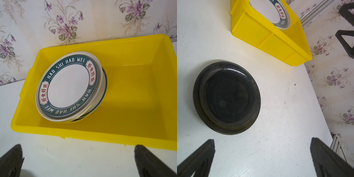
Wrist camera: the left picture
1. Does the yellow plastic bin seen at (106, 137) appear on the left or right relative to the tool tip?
right
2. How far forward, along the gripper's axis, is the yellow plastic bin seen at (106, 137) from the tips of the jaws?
8.3 cm
